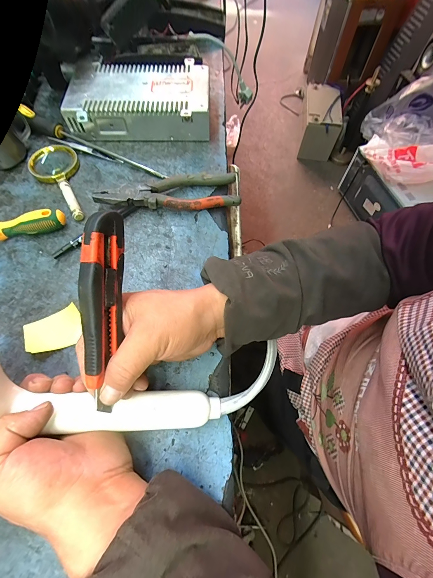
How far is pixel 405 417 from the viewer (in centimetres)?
21.8

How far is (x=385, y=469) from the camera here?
0.754 feet

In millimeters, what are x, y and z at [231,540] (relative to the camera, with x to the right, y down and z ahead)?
(12, 194, 214)

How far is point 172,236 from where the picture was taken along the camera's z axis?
37.1 cm

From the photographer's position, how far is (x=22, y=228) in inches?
13.65

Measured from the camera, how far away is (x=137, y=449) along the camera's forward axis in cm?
26.9

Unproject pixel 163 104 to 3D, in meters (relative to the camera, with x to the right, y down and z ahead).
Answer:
(-0.078, -0.272, 0.409)

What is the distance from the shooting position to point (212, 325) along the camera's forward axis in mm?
260

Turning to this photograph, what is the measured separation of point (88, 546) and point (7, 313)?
25.4 centimetres

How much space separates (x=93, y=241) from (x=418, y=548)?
31.7 centimetres

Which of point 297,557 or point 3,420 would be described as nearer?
point 3,420

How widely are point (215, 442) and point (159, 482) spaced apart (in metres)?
0.074

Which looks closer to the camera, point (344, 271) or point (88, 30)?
point (344, 271)

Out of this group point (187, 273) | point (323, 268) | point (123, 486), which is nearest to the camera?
point (123, 486)

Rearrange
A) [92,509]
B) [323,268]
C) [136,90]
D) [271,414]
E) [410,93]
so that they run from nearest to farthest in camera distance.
[92,509] → [323,268] → [136,90] → [271,414] → [410,93]

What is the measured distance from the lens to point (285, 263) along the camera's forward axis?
0.932 feet

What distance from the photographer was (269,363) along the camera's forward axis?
306 millimetres

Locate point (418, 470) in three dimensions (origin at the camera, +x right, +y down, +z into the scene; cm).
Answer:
(14.5, 13.0, 19.8)

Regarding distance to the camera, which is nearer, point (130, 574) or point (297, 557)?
point (130, 574)

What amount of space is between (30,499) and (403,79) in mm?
1917

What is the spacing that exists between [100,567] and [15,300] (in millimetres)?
278

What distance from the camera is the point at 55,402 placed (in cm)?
23.7

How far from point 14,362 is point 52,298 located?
7.8 cm
